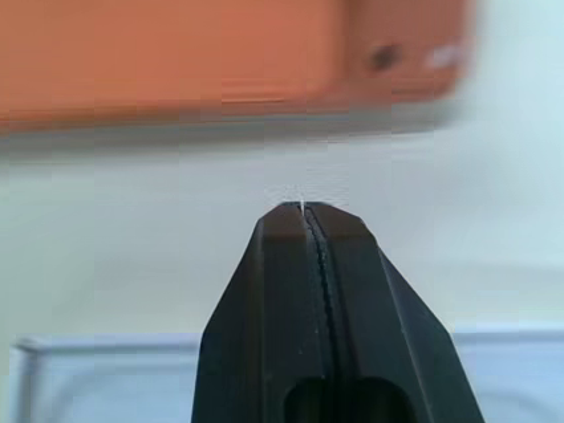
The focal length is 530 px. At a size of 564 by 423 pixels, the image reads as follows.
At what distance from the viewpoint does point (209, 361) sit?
0.065m

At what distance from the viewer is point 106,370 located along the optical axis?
0.124m

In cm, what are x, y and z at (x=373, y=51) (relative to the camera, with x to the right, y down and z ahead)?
(2.9, -5.1, 16.5)

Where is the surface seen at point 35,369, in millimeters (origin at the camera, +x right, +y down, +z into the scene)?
(-57, 37, 120)

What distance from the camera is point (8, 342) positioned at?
0.393ft

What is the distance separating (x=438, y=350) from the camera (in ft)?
0.217

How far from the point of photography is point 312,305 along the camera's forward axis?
0.221 ft

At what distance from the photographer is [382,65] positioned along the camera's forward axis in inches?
6.50

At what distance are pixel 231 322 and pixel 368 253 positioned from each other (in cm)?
2.1

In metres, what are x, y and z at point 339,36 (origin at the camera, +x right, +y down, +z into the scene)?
(0.018, -0.055, 0.162)

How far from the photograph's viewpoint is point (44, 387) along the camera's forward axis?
12.0 centimetres

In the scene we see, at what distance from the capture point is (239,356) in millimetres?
63

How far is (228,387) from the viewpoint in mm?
61
